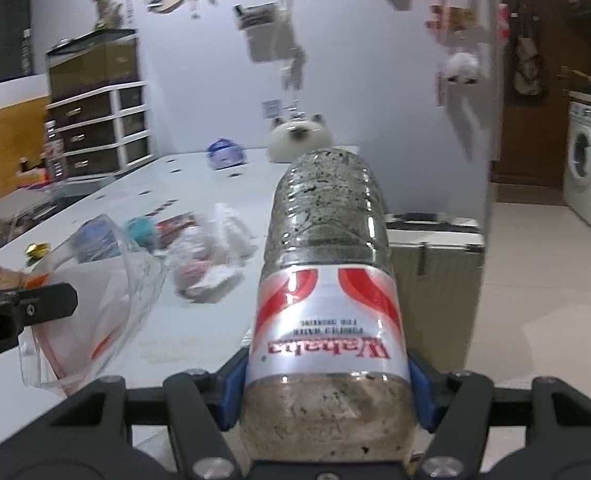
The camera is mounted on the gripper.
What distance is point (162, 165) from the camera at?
Around 48.1 in

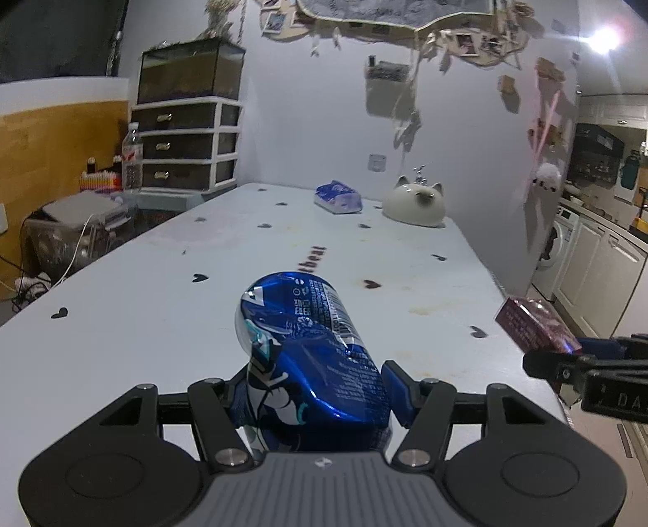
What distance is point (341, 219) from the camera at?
Around 29.8 in

